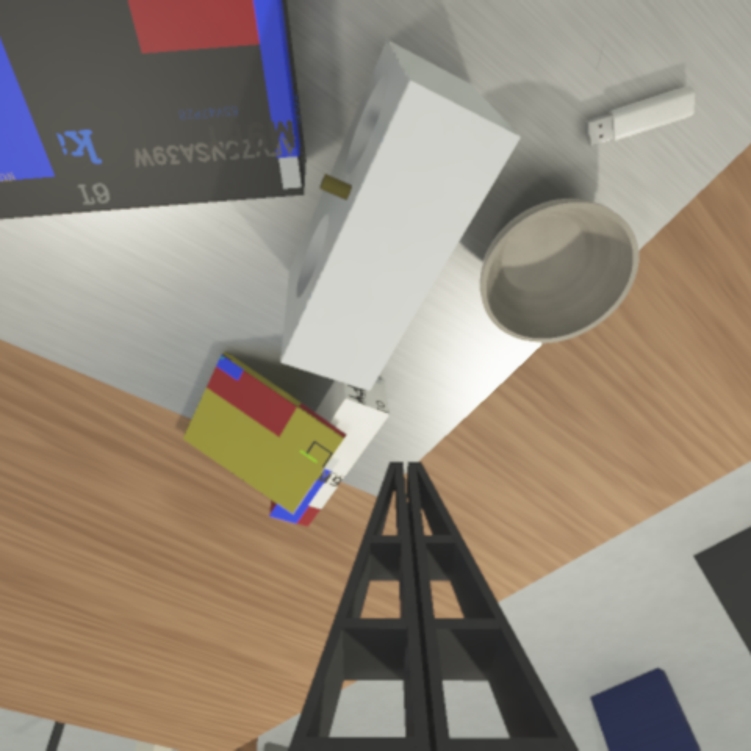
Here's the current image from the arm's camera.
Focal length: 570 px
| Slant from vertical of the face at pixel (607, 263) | 34 deg |
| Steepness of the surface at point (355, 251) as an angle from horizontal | 0 deg |
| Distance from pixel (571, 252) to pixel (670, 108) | 8.4 centimetres |
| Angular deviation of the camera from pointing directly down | 39 deg |
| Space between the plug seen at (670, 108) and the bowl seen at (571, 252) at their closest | 2.8 centimetres |
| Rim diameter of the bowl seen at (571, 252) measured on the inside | 7.9 centimetres |
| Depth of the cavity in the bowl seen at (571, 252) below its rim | 2.8 centimetres |
